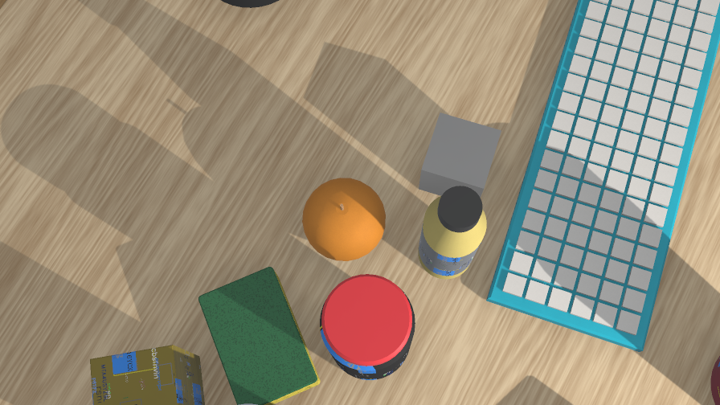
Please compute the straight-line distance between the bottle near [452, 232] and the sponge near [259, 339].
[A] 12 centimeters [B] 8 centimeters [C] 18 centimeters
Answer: C
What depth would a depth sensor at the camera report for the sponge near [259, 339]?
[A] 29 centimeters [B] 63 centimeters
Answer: B
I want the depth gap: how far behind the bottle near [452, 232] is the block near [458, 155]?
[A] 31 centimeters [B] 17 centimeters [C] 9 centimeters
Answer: C
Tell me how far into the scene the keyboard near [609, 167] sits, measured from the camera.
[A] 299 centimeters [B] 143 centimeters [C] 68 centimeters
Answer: C
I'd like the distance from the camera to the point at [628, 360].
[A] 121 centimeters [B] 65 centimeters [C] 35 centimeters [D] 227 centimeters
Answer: B
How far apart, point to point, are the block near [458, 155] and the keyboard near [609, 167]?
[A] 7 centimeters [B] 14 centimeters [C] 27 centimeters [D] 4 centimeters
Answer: B
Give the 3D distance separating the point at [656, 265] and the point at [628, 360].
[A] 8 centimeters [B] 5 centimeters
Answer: A
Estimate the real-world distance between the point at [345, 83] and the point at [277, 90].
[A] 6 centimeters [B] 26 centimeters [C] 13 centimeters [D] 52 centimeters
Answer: A
